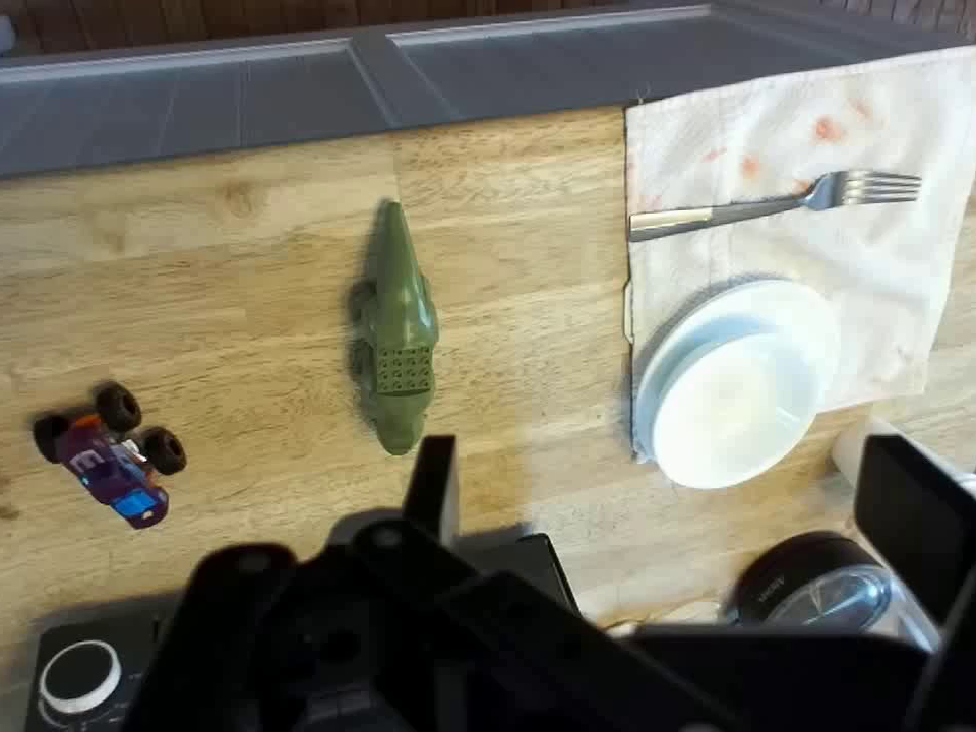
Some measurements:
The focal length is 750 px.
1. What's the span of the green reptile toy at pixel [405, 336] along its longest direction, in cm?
15.5 centimeters
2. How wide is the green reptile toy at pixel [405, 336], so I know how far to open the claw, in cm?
4.6 centimeters
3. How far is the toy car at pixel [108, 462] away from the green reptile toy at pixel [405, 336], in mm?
189 millimeters
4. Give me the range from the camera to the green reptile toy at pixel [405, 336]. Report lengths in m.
0.418 meters
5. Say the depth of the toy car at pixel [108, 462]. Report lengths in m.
0.433 meters
